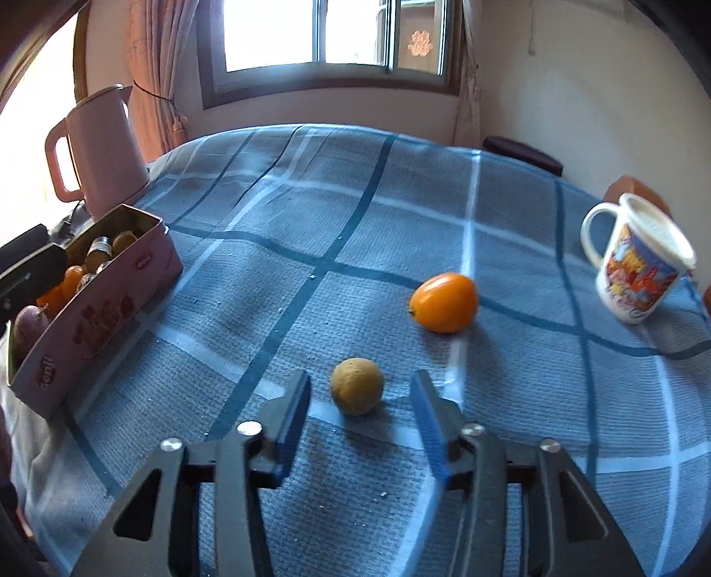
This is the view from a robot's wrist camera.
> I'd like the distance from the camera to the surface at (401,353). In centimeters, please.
Approx. 15 cm
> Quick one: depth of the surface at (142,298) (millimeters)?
Approx. 165 mm
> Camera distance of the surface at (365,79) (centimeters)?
Approx. 112 cm
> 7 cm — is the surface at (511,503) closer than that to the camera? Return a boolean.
False
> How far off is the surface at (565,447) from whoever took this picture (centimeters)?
Approx. 10 cm
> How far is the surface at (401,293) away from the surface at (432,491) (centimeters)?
Approx. 12 cm
